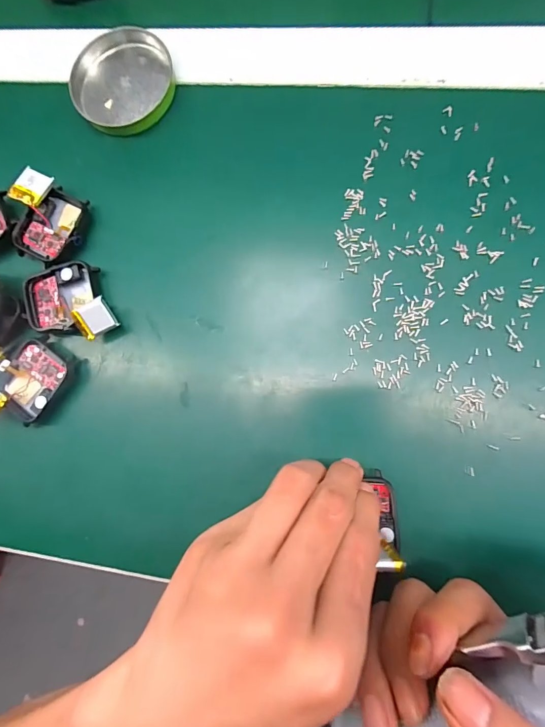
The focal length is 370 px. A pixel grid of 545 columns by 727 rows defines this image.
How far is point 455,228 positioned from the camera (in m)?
0.209

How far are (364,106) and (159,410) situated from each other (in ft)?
0.712

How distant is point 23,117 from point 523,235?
12.84 inches

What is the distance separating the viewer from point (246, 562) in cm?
12.8

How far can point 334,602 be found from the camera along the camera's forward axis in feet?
0.413

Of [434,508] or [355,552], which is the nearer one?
[355,552]

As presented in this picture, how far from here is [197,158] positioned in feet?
0.811

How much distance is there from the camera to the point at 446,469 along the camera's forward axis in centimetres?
19.5

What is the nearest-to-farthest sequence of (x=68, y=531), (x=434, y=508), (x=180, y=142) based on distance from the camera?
(x=434, y=508)
(x=68, y=531)
(x=180, y=142)

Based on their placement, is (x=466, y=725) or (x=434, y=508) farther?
(x=434, y=508)

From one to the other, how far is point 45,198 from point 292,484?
0.224 m

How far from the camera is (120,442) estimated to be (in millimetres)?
220

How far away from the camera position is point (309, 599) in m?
0.123

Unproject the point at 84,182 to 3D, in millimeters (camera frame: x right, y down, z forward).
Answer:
(-120, -116, 241)

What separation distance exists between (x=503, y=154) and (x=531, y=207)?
35 millimetres

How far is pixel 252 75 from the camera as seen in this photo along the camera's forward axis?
235mm

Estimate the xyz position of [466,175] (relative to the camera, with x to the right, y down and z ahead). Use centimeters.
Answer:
(10.9, -10.6, 21.2)

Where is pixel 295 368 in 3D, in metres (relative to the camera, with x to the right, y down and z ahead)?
(0.013, 0.003, 0.210)

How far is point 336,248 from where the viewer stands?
0.215m

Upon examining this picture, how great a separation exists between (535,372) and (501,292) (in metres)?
0.046

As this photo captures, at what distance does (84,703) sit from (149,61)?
13.63 inches

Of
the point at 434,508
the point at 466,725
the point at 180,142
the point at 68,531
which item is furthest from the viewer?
the point at 180,142

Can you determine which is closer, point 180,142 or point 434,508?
point 434,508
